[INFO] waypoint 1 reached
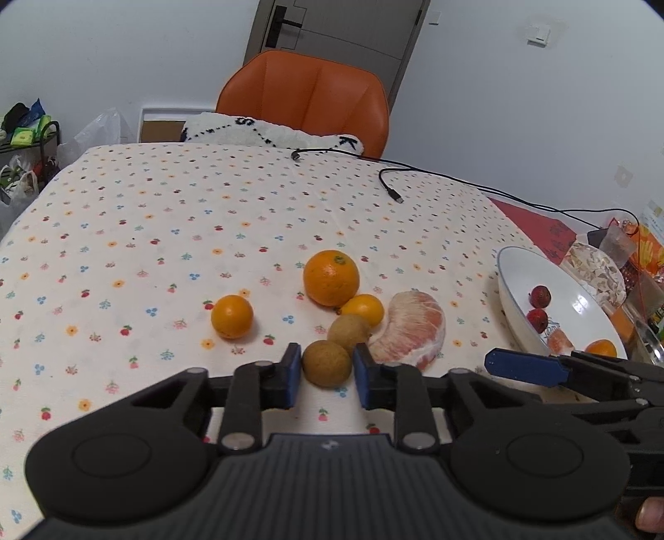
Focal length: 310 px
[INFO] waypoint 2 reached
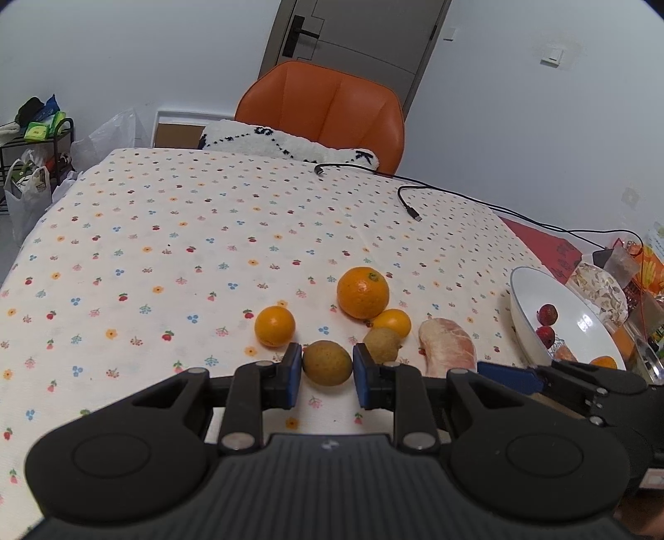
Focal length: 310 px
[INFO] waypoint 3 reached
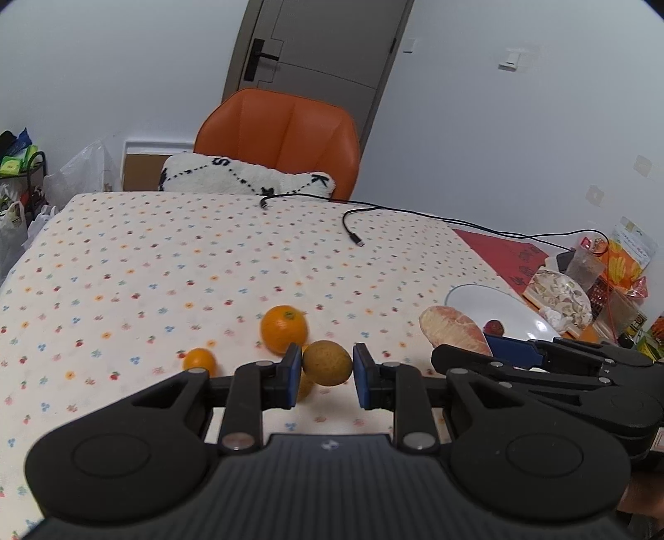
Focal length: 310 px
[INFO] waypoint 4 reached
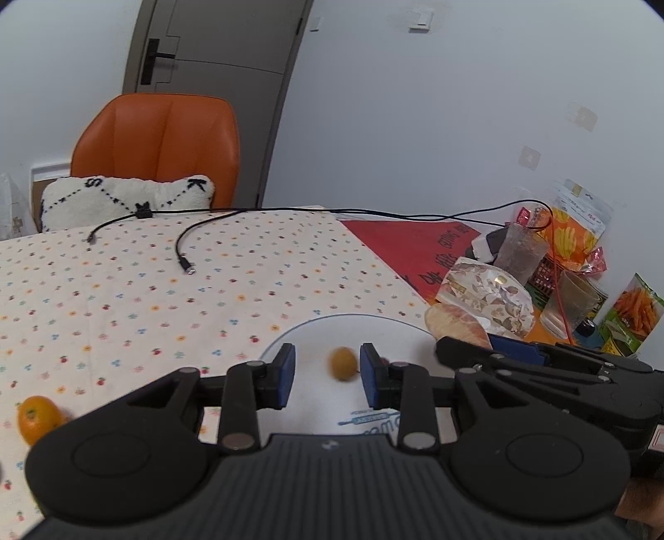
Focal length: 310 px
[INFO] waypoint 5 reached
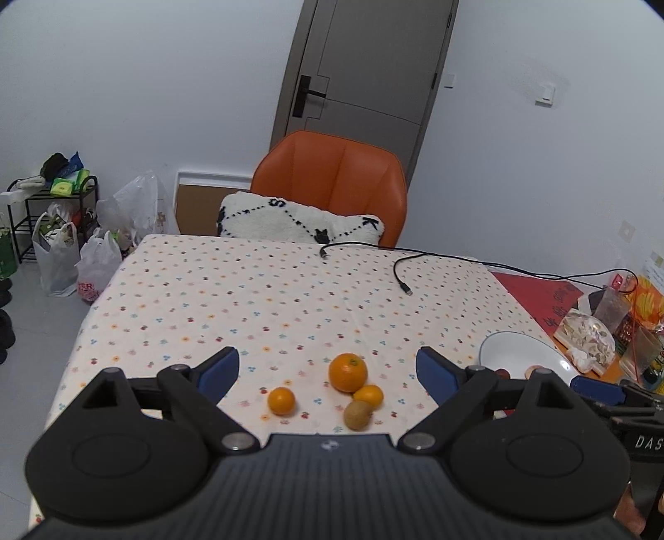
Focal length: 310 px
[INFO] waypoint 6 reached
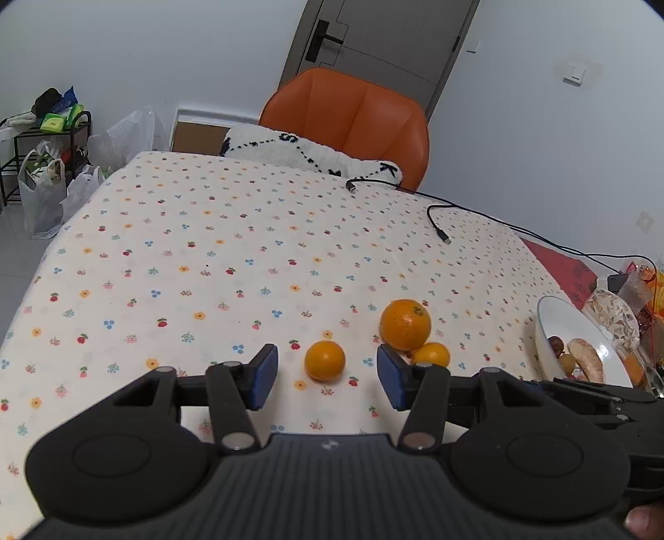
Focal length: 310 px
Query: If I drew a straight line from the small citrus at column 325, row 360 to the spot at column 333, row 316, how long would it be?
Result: 6.1 centimeters
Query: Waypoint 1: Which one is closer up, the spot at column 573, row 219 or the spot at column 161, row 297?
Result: The spot at column 161, row 297
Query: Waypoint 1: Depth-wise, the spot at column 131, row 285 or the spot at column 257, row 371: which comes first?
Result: The spot at column 257, row 371
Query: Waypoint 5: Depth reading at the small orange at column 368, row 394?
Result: 27.3 centimeters
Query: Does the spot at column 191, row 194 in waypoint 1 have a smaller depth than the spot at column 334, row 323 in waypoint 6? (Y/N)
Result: N
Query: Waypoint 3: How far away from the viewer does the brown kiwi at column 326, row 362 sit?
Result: 14.8 centimeters
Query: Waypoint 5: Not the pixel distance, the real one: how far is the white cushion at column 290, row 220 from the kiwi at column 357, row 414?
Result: 67.6 centimeters
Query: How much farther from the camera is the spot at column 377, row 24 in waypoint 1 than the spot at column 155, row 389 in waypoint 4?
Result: 115.9 centimeters
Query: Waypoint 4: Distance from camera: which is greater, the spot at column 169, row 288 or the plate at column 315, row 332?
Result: The spot at column 169, row 288
